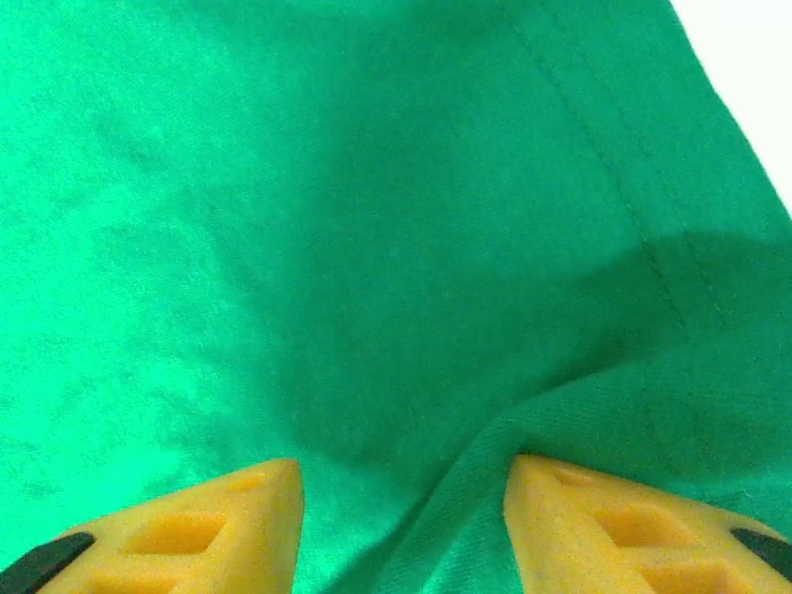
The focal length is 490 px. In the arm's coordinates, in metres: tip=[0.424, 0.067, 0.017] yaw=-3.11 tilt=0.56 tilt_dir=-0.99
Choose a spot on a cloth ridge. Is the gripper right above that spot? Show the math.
Cloth ridge: at (495, 470)
Spot straight below the gripper: (415, 472)
Offset right in the image ~ 0.016 m
Offset up in the image ~ 0.002 m
Image right, in the arm's axes = (cos(yaw), sin(yaw)) = (cos(-3.11), sin(-3.11)) = (-1.000, -0.032)
Image up, in the arm's axes = (-sin(yaw), cos(yaw)) = (0.032, -1.000)
Move = offset right * image right + offset up * image up = 0.016 * (-1.000, -0.032) + 0.002 * (0.032, -1.000) = (-0.016, -0.003) m
Target = tip + move = (0.424, 0.067) + (-0.016, -0.003) = (0.408, 0.064) m
Length of the move = sqrt((-0.016)**2 + (-0.003)**2) = 0.016 m
Lined up (within 0.02 m)? 0.016 < 0.02, so yes
